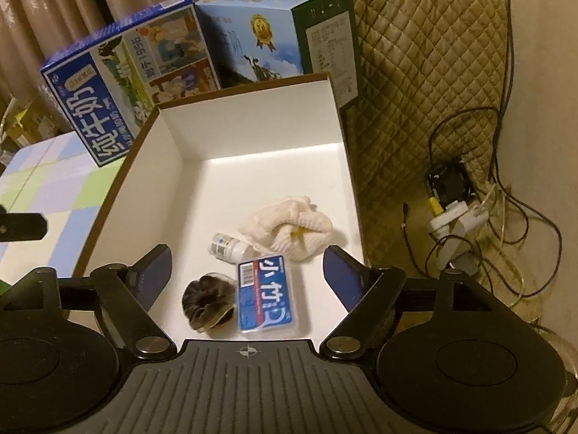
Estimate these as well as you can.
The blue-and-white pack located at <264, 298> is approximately 5 cm in width.
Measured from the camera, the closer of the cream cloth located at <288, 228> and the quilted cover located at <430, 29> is the cream cloth.
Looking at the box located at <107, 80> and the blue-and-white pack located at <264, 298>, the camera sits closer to the blue-and-white pack.
